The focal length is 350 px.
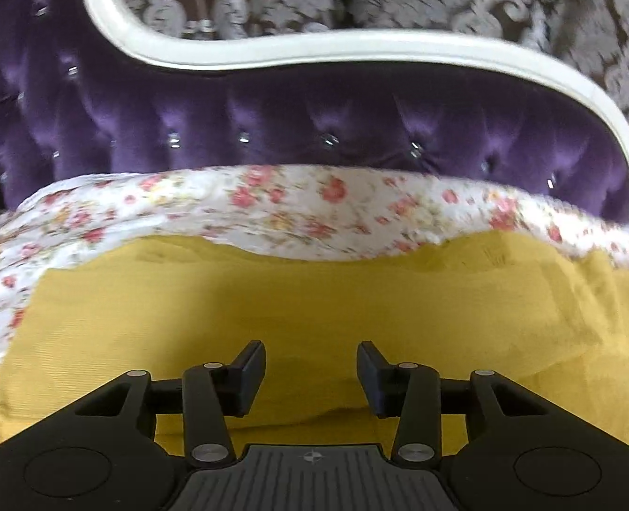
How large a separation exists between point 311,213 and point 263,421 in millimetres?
198

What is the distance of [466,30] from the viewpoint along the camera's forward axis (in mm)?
309

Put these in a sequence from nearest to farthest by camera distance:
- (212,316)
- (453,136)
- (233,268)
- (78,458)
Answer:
(78,458)
(212,316)
(233,268)
(453,136)

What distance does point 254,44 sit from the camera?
1.124 ft

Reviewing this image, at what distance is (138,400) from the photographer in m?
0.075

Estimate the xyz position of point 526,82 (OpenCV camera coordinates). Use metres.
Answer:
(0.238, -0.198, 0.304)

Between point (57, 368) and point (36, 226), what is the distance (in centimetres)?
22.7

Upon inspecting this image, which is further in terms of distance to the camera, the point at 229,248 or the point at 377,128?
the point at 377,128

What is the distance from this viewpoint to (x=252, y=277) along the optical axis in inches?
8.34

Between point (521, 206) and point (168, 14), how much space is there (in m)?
0.467

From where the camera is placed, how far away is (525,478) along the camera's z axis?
45 millimetres

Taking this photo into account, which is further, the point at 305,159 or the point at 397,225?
the point at 305,159

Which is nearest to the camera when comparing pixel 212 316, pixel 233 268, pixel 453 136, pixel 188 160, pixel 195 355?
pixel 195 355

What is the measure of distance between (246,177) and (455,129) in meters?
0.218

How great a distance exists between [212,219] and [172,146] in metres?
0.161

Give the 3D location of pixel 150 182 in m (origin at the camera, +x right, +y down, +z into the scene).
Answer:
(-0.160, -0.073, 0.308)

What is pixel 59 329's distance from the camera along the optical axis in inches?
6.37

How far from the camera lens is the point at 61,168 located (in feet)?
1.203

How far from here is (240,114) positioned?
1.163 feet

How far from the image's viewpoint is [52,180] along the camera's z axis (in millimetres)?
370

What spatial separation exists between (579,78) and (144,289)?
19.76 inches

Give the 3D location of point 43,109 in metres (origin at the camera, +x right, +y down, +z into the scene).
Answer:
(-0.354, -0.197, 0.324)

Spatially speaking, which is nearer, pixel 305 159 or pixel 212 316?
pixel 212 316
